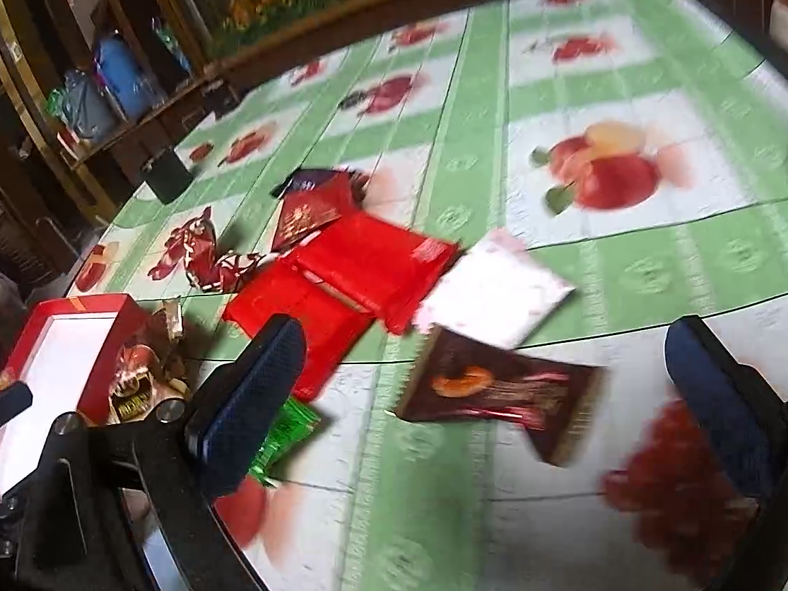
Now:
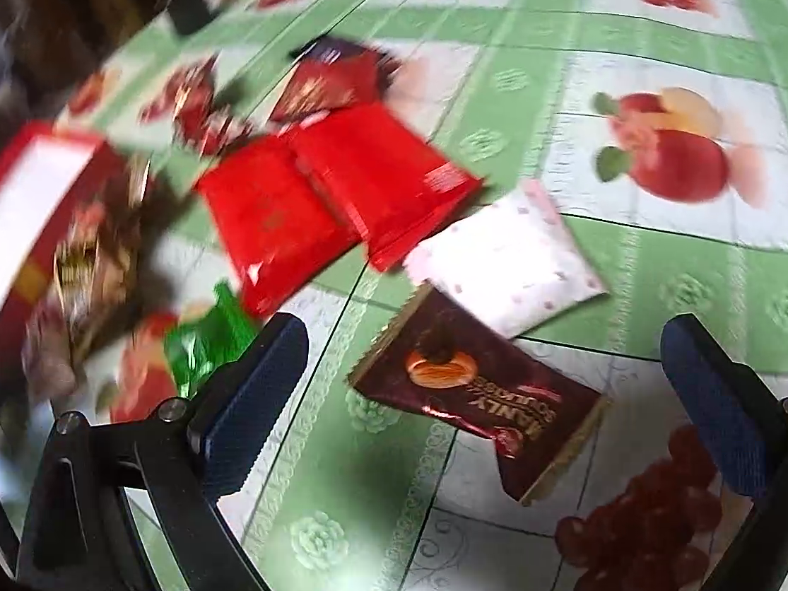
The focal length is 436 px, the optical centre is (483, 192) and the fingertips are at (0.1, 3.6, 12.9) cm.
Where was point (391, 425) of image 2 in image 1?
[438, 447]
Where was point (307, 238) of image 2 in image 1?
[331, 329]
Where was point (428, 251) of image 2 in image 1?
[430, 306]
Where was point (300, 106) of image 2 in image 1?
[295, 231]
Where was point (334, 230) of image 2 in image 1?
[352, 317]
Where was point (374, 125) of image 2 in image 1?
[361, 228]
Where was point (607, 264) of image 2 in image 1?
[574, 273]
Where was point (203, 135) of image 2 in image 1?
[218, 274]
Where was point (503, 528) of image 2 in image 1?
[554, 498]
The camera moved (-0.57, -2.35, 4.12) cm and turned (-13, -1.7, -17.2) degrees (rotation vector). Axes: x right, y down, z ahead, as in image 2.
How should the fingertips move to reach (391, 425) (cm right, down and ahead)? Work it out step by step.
Match in image 1: (438, 447)
Lens distortion: significant, but it mostly cancels in the depth
Without the rotation = (438, 447) rotated by (13, 1.7, 17.2) degrees = (402, 309)
Disparity in y = 309 - 425 = -116 px
Pixels from centre = 309 - 192 = 117 px
Depth = (focal length * move down - pixels from centre * move ahead) / disparity = (436 * (-2.35) - 117 * 4.12) / (-116) = (-1024.6 - 482.04) / (-116) = -1506.64 / (-116) = 13.0 cm
Right of the camera: about -3.1 cm
Down from the camera: about 7.9 cm
Offset = (right, down, depth) - fingertips = (-3.1, 7.9, 13.0) - (0.1, 3.6, 12.9) = (-3.2, 4.3, 0.1) cm
Between the fingers? no
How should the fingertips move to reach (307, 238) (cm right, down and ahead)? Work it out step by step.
Match in image 1: (331, 329)
Lens distortion: too large to triangulate
Depth by eye: about 17.4 cm
Right of the camera: about -7.5 cm
Down from the camera: about 1.9 cm
Offset = (right, down, depth) - fingertips = (-7.5, 1.9, 17.4) - (0.1, 3.6, 12.9) = (-7.6, -1.7, 4.5) cm
Between the fingers? no
